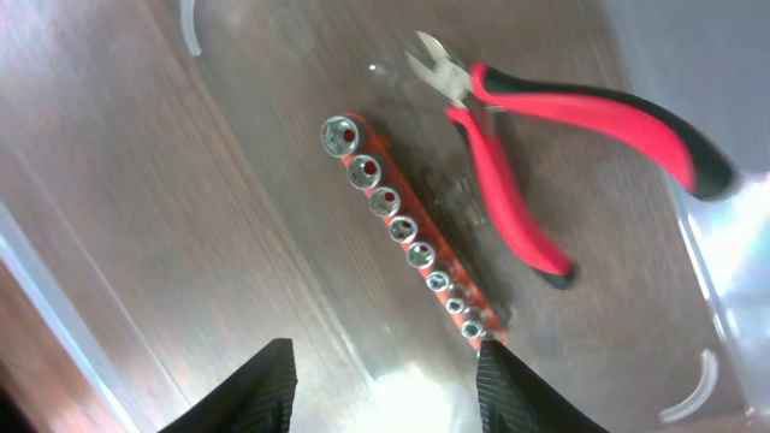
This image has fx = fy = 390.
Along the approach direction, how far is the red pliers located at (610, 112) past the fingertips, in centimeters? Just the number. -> 7.9
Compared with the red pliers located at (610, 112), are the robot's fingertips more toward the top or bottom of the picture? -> Bottom.
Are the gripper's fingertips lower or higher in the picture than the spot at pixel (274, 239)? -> Lower.
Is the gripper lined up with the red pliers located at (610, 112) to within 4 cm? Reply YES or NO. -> NO.
